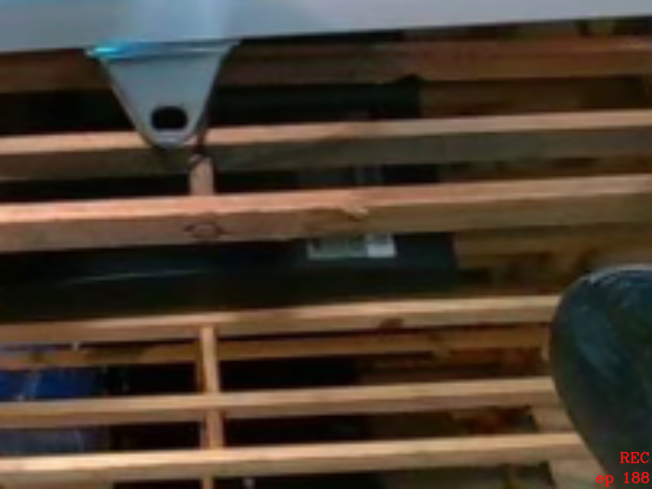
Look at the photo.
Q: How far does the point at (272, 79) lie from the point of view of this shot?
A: 31.9 cm
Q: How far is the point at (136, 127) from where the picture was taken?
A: 29.6 cm
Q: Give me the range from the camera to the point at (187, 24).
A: 30.1 cm
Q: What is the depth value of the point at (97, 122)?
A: 32.1 cm
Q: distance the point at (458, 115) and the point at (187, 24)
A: 10.1 cm
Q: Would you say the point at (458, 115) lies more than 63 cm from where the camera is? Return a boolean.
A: false
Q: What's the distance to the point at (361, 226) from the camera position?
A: 29.7 cm
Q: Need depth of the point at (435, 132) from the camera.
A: 30.3 cm
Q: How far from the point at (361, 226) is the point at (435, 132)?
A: 3.9 cm
